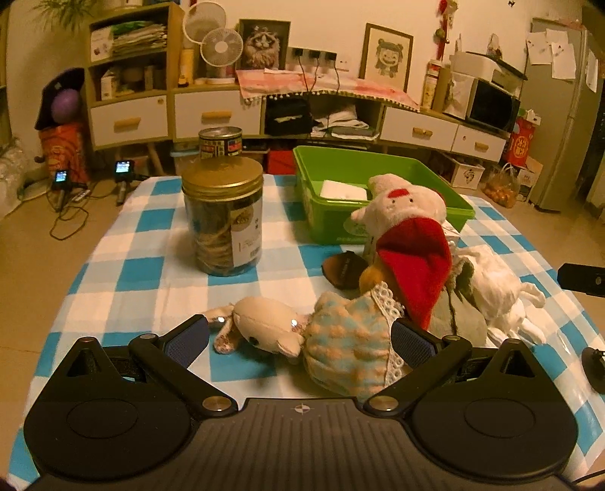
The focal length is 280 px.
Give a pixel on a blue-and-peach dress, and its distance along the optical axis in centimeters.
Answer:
[346,343], 17.0 centimeters

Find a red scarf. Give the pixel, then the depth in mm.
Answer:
[412,234], 211 mm

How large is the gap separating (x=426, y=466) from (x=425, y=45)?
1797mm

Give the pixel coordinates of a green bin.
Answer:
[378, 170]

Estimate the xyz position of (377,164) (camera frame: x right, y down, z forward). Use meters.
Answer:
(0.141, -0.169, 0.497)

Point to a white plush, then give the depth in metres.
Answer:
[499, 291], 0.223 metres

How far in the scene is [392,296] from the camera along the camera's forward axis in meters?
0.189

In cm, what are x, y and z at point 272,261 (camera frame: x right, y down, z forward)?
(-3.3, 0.7, 32.4)

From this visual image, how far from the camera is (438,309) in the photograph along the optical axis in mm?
207

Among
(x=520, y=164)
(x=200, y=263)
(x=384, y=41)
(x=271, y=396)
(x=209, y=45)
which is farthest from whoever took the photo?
(x=520, y=164)

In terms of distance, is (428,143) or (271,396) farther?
(428,143)

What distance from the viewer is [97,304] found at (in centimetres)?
24.0

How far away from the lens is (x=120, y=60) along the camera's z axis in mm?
813

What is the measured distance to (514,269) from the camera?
1.184 feet

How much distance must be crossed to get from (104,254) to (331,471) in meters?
0.370

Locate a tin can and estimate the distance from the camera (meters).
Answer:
(220, 142), 0.286 meters

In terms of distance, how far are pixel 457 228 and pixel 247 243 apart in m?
0.298

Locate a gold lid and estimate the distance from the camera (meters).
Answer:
(223, 175), 0.250 meters

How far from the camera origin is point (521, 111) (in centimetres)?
120.5

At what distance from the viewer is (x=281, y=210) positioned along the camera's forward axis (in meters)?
0.413

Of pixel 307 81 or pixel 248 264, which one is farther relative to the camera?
pixel 307 81

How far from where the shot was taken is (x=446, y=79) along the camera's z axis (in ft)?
3.966

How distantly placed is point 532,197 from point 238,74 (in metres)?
2.037
